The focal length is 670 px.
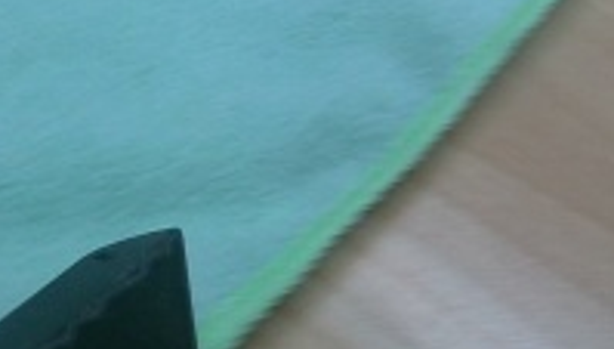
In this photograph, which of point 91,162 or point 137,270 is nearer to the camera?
point 137,270

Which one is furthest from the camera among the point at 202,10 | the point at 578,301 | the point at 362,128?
the point at 202,10

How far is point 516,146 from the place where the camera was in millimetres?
131

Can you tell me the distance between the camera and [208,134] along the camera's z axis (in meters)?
0.145

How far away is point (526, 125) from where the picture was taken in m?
0.134

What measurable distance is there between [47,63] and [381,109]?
2.95 inches

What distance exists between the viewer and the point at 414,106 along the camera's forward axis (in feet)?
0.461

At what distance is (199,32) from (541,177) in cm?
8.4

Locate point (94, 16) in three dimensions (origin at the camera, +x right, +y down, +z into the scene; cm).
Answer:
(-4.7, -3.6, 16.8)

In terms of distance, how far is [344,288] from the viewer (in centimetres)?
12.2

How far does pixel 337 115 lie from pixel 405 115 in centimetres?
1.4

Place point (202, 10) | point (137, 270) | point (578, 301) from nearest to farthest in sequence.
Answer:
point (137, 270) < point (578, 301) < point (202, 10)

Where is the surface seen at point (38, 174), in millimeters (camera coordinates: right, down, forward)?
(-52, 0, 147)

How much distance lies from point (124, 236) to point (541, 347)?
80 mm

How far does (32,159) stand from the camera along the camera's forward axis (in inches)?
5.87

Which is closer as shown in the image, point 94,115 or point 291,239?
point 291,239

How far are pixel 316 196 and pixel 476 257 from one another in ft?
0.110

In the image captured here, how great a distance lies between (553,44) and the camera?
0.470 feet

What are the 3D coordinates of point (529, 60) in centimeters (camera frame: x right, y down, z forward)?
(4.8, -2.5, 14.2)

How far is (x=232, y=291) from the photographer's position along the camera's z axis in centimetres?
12.6

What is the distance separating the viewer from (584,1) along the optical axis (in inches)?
5.84

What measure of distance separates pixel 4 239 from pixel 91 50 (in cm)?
4.7
